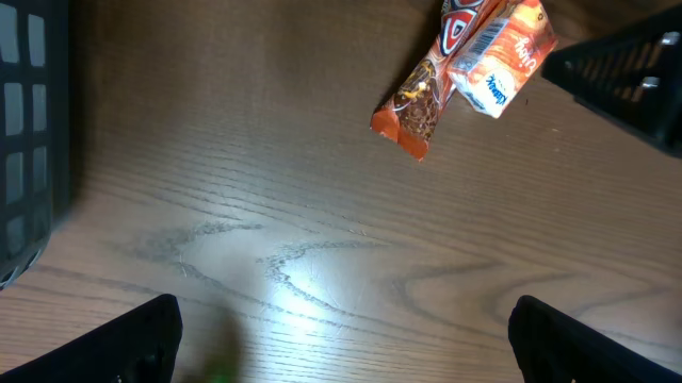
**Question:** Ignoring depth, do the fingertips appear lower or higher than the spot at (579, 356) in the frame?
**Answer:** Higher

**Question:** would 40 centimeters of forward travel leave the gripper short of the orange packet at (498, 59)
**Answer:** No

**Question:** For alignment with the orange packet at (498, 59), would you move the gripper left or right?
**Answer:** Right

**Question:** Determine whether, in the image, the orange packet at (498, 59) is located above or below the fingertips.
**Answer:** Above

